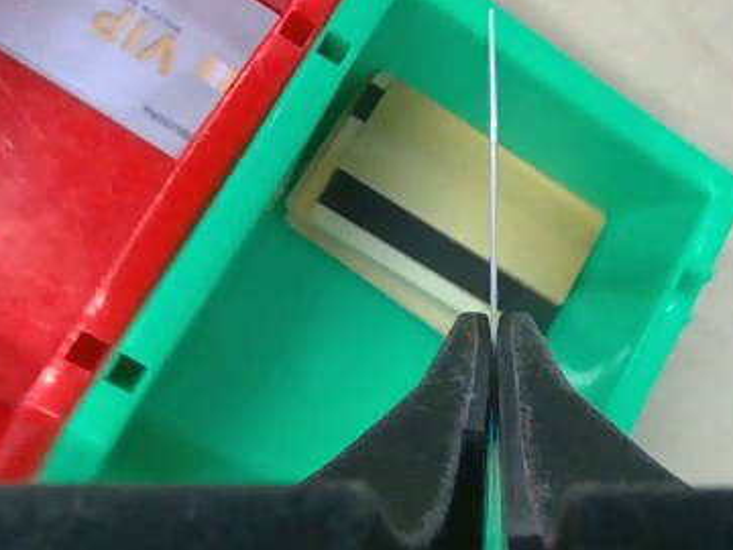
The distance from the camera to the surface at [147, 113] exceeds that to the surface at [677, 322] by 4.9 centimeters.
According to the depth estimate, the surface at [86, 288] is 27.7 centimeters from the camera.
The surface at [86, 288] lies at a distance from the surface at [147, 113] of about 5.5 centimeters.
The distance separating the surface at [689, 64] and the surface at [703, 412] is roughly 13.0 centimeters.
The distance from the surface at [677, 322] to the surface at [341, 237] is 10.8 centimeters.
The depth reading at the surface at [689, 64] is 31.7 centimeters.
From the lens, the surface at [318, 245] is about 28.8 centimeters away.
